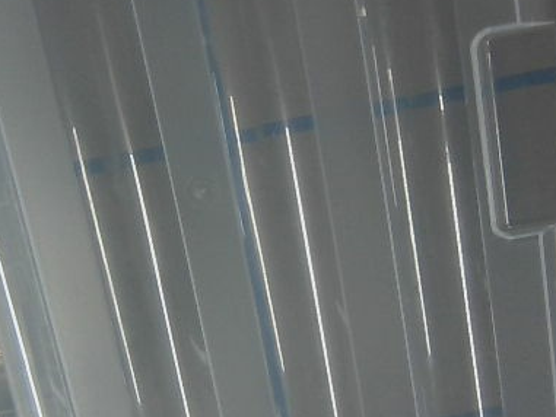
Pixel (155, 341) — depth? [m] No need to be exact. 0.48m
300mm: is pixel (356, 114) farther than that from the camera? yes
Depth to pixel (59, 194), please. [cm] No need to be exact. 46cm
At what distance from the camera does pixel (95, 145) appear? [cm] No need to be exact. 45cm
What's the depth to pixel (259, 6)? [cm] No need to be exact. 44cm
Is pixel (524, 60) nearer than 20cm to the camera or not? no
